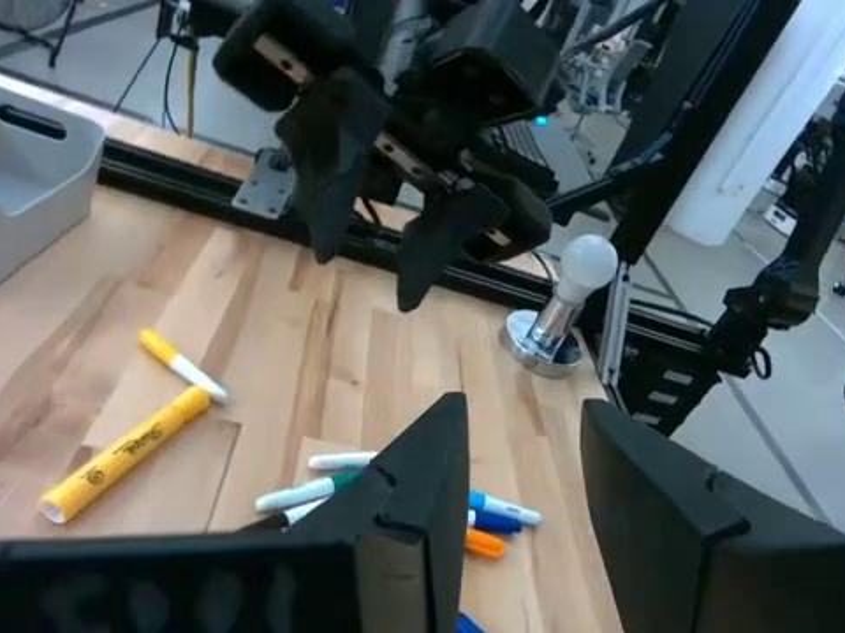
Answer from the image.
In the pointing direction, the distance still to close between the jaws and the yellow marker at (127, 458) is 20 cm.
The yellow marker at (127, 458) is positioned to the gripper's left.
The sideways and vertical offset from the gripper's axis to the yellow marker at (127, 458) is 22 cm left and 14 cm down.
